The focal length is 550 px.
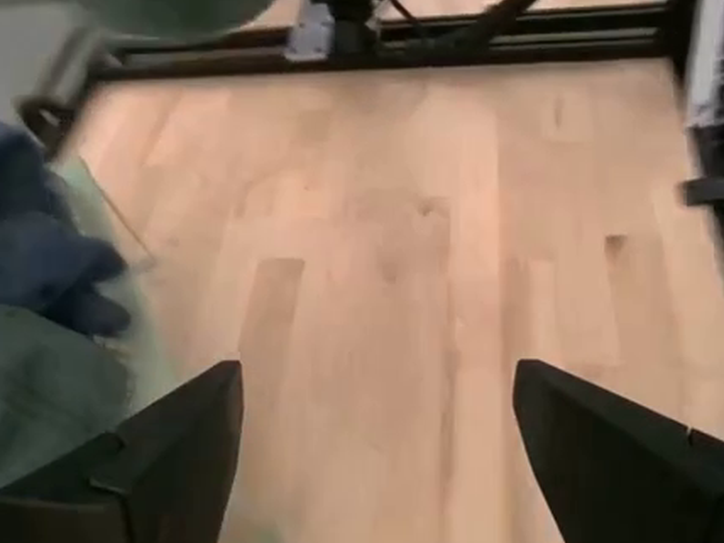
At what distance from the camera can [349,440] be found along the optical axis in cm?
44.5

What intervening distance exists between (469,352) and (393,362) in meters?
0.066

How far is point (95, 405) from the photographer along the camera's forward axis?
0.283m

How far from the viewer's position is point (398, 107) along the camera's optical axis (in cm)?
65.4

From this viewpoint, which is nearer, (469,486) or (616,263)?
(469,486)

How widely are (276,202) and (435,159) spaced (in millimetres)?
178

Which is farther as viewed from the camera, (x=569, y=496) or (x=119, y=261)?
(x=119, y=261)

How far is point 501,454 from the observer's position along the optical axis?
0.428 meters

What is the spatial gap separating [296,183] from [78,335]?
0.352 metres

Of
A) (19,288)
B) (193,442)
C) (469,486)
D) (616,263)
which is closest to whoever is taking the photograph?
(193,442)

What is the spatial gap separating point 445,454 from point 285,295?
0.208 m

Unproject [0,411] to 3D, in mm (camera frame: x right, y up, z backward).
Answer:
(-171, -67, -246)

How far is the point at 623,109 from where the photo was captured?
612 mm

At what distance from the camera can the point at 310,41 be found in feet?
2.312

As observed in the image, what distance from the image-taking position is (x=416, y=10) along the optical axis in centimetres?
74.1

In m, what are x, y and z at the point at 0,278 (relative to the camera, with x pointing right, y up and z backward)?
(-0.179, -0.003, -0.259)

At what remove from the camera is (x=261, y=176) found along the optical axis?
61.6 centimetres

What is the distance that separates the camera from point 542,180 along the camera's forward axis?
571 mm

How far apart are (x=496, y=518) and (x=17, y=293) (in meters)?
0.350

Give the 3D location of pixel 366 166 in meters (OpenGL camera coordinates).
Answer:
(0.003, 0.115, -0.607)

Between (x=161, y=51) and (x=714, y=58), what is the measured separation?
2.187 ft

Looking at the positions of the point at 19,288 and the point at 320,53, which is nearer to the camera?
the point at 19,288

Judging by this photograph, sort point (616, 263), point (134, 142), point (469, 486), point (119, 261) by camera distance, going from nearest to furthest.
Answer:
point (119, 261) → point (469, 486) → point (616, 263) → point (134, 142)
